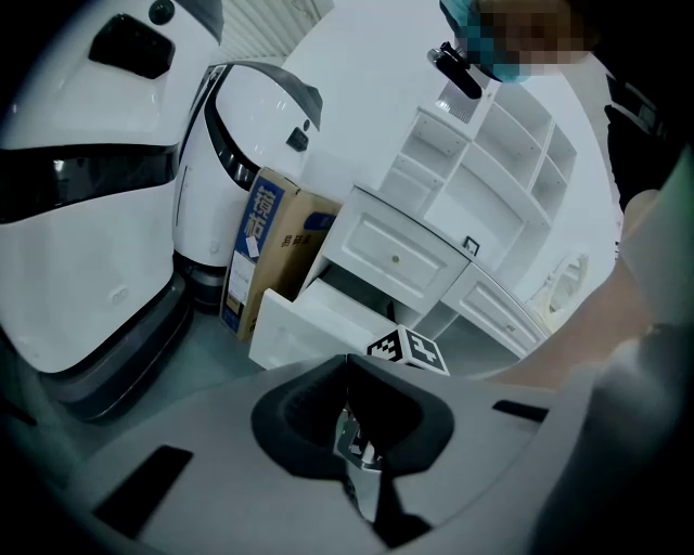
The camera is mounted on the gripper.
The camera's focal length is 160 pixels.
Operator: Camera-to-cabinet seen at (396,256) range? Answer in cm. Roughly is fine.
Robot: 45
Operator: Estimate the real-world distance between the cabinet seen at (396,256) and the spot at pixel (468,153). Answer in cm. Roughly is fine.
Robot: 84
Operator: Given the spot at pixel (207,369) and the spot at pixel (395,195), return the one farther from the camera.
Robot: spot at pixel (395,195)
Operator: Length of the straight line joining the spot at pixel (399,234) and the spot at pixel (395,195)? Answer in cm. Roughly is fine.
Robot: 68
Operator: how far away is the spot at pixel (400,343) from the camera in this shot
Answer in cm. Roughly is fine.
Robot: 18
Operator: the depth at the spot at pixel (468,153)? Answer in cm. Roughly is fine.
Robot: 65
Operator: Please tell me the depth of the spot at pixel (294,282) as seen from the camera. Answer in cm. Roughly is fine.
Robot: 76
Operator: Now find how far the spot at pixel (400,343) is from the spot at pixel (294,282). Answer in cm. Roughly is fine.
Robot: 66
